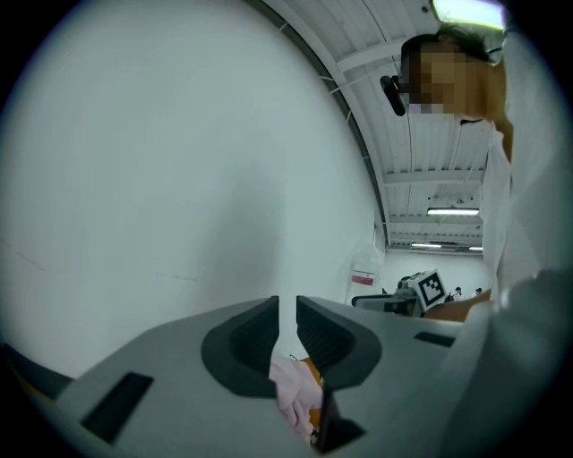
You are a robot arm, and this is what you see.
Give me the depth of point 247,132.
=> approximately 0.391 m
camera to point 259,136 distance pls
=> approximately 0.426 m
Does point 317,241 fall at a range of less than 0.4 m from the camera?
=> no
